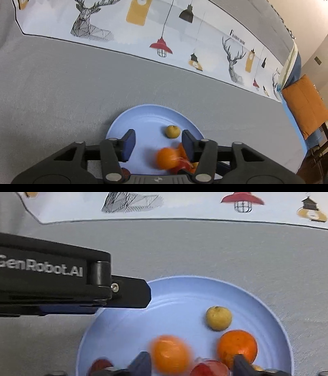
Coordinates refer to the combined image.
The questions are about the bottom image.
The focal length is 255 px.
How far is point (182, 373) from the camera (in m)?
0.221
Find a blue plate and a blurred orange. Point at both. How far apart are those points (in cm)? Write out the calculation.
Blue plate: pixel (276, 329), depth ≈ 23.8 cm
Blurred orange: pixel (170, 356), depth ≈ 21.5 cm
Difference in the image plane ≈ 10.2 cm
Depth difference = 23.8 - 21.5 = 2.3 cm
Straight-line distance = √(difference in the image plane² + depth difference²) = √(10.2² + 2.3²) = 10.5 cm
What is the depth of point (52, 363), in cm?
24.0
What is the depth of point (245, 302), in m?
0.266
